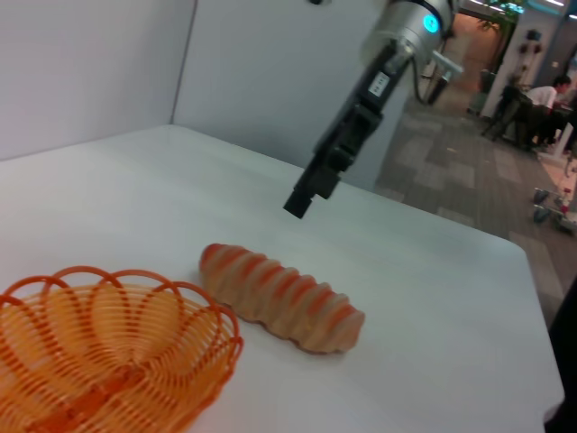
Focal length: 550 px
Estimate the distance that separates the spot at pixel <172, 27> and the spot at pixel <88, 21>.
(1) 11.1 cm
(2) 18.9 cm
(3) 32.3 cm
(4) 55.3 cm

2

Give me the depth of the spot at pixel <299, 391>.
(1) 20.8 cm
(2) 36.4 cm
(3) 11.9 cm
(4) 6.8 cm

2

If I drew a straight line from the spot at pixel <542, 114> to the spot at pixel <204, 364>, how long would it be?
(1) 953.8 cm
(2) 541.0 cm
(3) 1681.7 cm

2

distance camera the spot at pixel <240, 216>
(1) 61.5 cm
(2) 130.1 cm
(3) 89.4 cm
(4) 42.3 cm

1

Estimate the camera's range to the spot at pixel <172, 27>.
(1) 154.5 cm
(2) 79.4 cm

2

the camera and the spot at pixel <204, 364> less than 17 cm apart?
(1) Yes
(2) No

2

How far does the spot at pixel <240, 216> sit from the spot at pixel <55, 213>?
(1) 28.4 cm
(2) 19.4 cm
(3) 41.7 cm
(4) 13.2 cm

2

